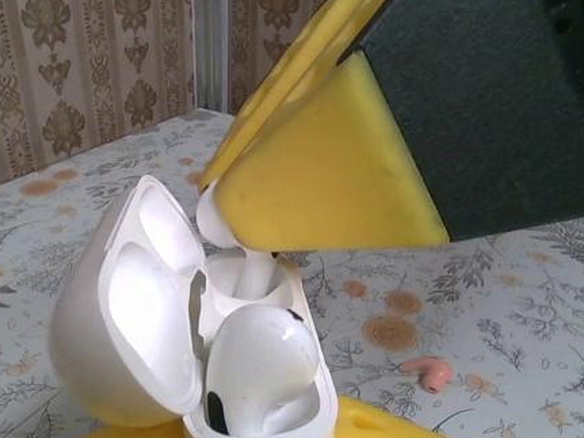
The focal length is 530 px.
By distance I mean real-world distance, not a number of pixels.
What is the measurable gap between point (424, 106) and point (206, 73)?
2.706ft

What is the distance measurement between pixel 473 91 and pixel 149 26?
29.59 inches

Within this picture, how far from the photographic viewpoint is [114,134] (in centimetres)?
74.8

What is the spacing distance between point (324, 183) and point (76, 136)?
2.201ft

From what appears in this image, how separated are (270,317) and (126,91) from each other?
739 millimetres

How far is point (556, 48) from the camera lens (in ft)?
0.28

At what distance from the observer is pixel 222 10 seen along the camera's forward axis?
819 millimetres

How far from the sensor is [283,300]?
98mm

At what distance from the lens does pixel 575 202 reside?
93mm

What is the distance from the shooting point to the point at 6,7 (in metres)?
0.56

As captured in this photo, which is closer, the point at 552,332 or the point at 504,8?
the point at 504,8

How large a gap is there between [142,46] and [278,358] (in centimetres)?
76.1

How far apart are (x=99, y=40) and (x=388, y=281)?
1.627 ft

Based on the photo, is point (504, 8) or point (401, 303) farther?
point (401, 303)

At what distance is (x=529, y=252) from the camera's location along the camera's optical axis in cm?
50.5

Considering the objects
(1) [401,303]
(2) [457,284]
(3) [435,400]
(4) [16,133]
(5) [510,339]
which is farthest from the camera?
(4) [16,133]

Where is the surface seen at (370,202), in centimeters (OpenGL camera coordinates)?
(1.3, 0.3, -8.8)

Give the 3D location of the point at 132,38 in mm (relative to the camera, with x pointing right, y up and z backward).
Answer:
(-223, 252, -725)

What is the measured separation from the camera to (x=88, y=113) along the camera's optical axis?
693 millimetres

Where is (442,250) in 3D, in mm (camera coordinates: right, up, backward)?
(137, -29, -497)

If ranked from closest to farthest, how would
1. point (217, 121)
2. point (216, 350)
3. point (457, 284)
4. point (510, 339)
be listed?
1. point (216, 350)
2. point (510, 339)
3. point (457, 284)
4. point (217, 121)

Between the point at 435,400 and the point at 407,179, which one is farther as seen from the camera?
the point at 435,400

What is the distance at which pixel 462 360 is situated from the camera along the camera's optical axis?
0.37 m
